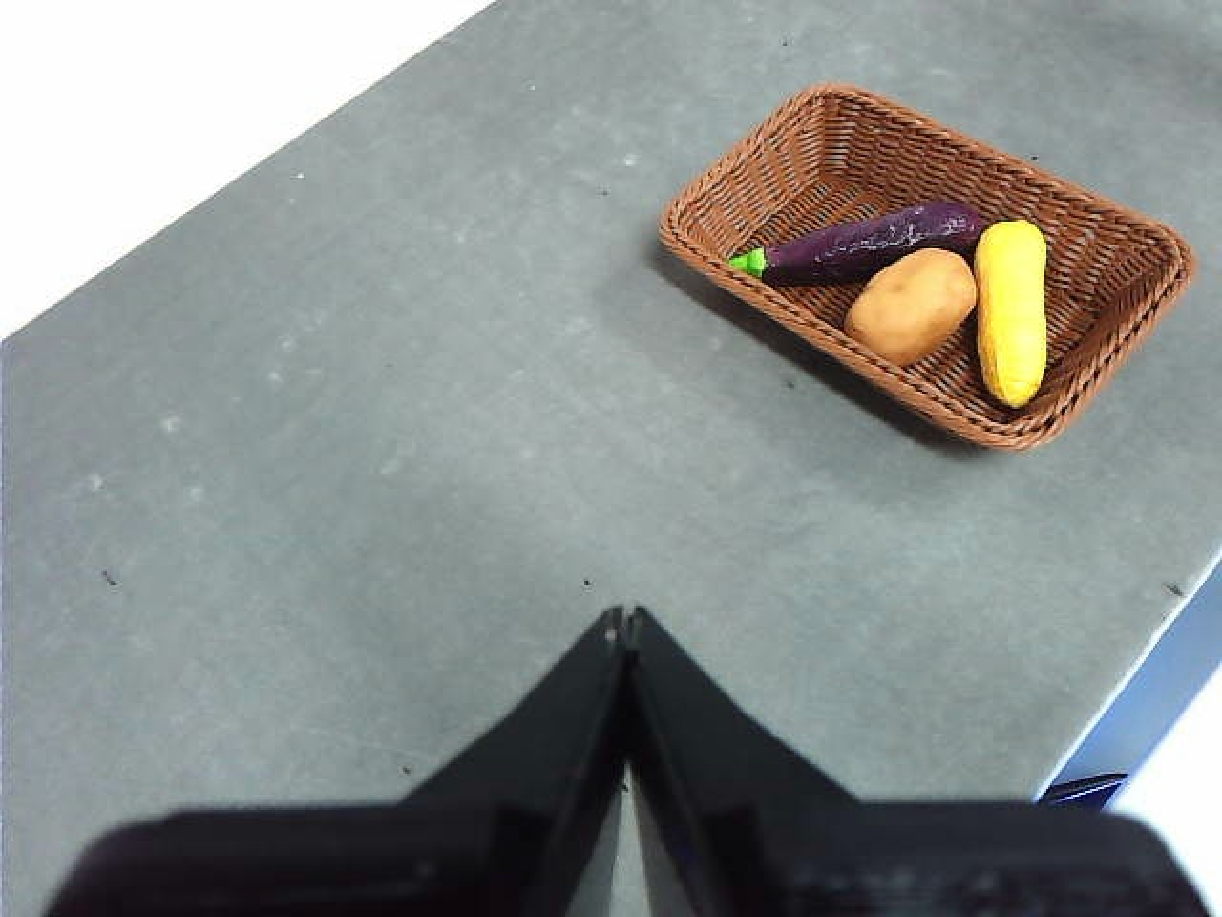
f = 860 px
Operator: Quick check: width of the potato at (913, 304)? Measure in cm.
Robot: 7.8 cm
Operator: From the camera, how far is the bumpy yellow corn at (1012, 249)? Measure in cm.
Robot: 53.1 cm
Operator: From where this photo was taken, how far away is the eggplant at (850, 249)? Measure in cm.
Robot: 56.8 cm
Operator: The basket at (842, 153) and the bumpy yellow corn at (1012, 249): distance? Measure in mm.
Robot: 176 mm
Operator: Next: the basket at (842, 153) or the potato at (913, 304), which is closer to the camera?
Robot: the potato
